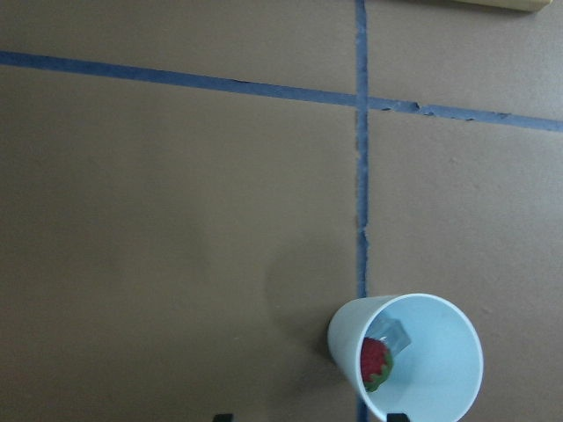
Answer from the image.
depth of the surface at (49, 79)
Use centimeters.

About 31.2 cm.

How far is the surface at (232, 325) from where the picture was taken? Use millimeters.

About 313 mm.

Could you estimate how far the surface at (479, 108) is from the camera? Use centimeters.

About 36.5 cm.

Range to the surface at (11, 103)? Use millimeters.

About 306 mm.

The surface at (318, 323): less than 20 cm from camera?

No.

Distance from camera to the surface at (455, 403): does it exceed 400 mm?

No.

